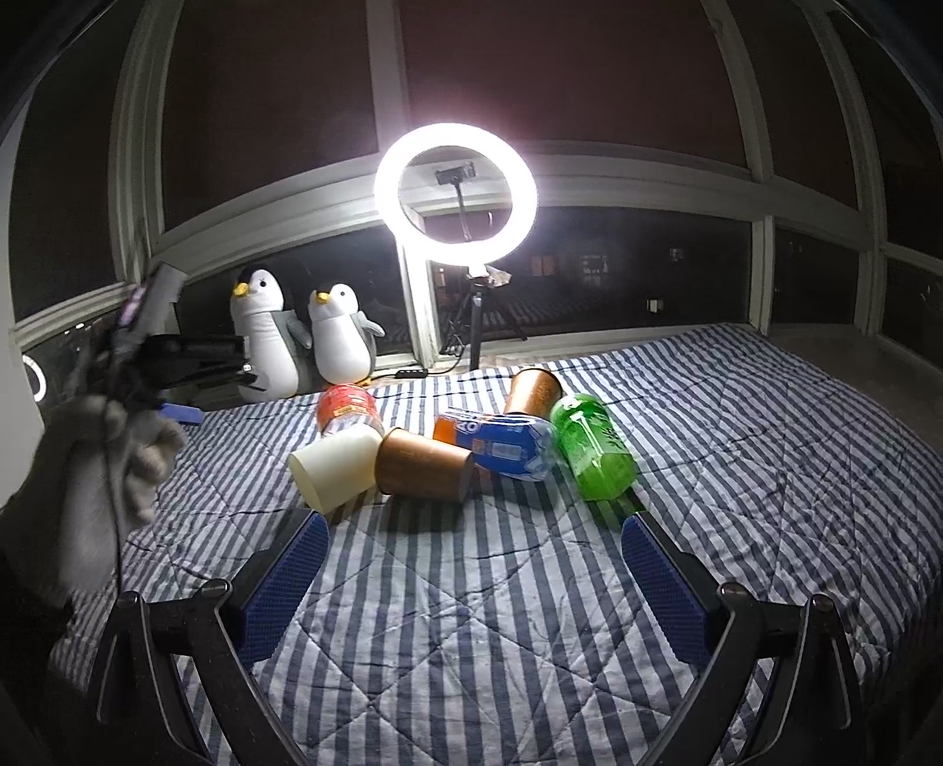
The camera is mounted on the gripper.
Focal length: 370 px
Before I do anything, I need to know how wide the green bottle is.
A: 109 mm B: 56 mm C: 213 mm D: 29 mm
B

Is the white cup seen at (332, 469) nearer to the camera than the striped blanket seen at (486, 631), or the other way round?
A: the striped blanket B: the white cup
A

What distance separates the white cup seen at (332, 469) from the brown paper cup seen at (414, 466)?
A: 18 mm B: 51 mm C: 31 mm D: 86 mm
D

